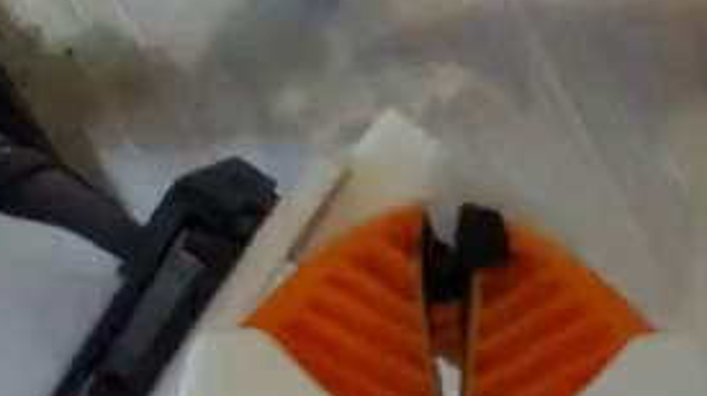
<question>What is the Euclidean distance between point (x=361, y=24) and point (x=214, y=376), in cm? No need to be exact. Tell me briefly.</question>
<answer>The segment joining point (x=361, y=24) and point (x=214, y=376) has a length of 24 centimetres.</answer>
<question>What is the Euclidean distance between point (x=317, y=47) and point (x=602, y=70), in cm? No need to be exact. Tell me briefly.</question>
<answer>The segment joining point (x=317, y=47) and point (x=602, y=70) has a length of 11 centimetres.</answer>
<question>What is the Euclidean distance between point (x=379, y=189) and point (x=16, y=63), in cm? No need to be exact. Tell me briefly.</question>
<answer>The segment joining point (x=379, y=189) and point (x=16, y=63) has a length of 24 centimetres.</answer>
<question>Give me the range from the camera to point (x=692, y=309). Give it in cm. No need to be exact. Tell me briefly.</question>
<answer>From the viewpoint of this photo, point (x=692, y=309) is 36 centimetres away.</answer>
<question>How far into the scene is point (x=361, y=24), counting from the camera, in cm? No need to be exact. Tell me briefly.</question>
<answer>Measured from the camera, point (x=361, y=24) is 37 centimetres away.</answer>
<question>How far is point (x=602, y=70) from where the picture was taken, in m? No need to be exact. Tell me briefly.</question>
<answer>The distance between the lens and point (x=602, y=70) is 0.36 metres.</answer>
